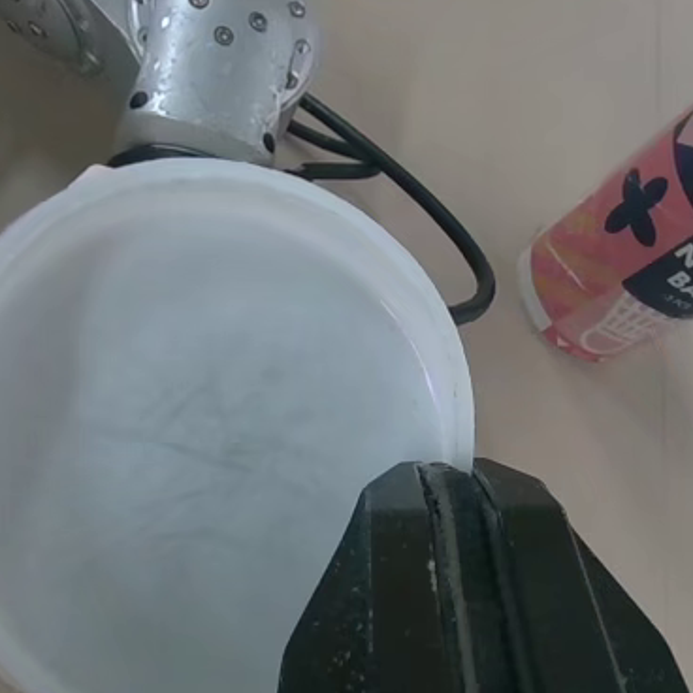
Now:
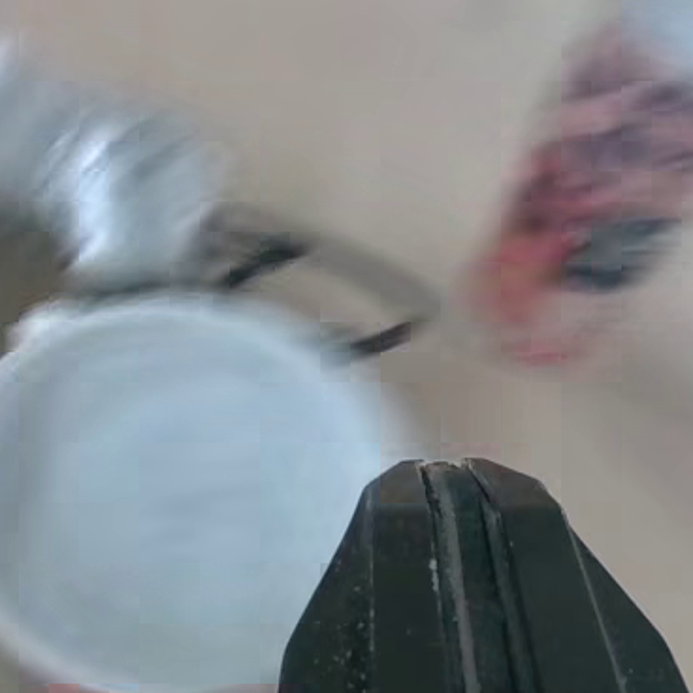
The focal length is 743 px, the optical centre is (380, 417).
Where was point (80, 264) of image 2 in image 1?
[154, 107]
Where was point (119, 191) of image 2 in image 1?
[225, 33]
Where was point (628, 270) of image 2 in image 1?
out of view
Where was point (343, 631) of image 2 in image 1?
on the gripper
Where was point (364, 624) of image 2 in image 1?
on the gripper
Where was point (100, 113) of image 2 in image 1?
out of view
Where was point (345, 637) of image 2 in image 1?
on the gripper
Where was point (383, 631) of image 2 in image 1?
on the gripper
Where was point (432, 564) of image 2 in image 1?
on the gripper
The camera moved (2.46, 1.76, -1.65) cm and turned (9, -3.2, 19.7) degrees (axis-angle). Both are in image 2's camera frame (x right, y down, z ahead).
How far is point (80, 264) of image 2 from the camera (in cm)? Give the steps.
In image 1: (154, 107)
Lens distortion: small
With the camera's turn undone = (154, 107) rotated by (-9, 3.2, -19.7) degrees = (140, 319)
Shift in x = 140 − 80 = 60 px
Pixels from centre = 140 − 380 = -240 px
Depth = (focal length × move right − pixels from centre × move ahead) / shift = (743 × 2.46 − (-240) × (-1.65)) / 60 = (1827.78 − 396) / 60 = 1431.78 / 60 = 23.9 cm
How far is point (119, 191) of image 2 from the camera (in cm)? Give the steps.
In image 1: (225, 33)
Lens distortion: small
With the camera's turn undone = (225, 33) rotated by (-9, 3.2, -19.7) degrees = (182, 234)
Shift in x = 182 − 119 = 63 px
Pixels from centre = 182 − 380 = -198 px
Depth = (focal length × move right − pixels from centre × move ahead) / shift = (743 × 2.46 − (-198) × (-1.65)) / 63 = (1827.78 − 326.7) / 63 = 1501.08 / 63 = 23.8 cm
